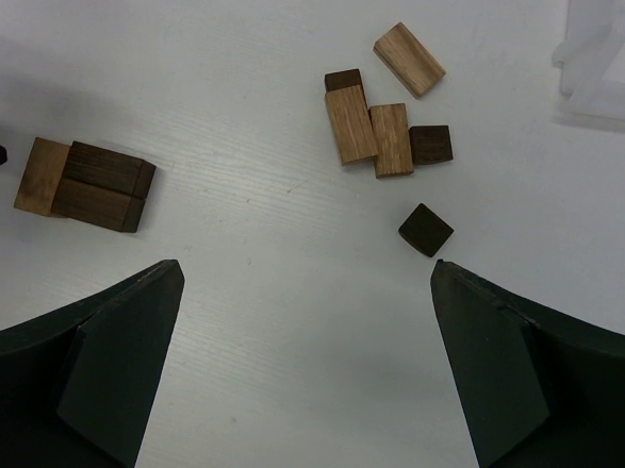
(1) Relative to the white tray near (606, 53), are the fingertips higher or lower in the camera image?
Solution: lower
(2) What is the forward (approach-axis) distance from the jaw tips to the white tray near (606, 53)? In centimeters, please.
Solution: 20.9 cm
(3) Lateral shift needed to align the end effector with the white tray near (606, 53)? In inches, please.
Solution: right: 8.8 in
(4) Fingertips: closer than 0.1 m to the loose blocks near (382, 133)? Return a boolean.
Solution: false
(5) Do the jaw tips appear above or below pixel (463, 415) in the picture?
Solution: above
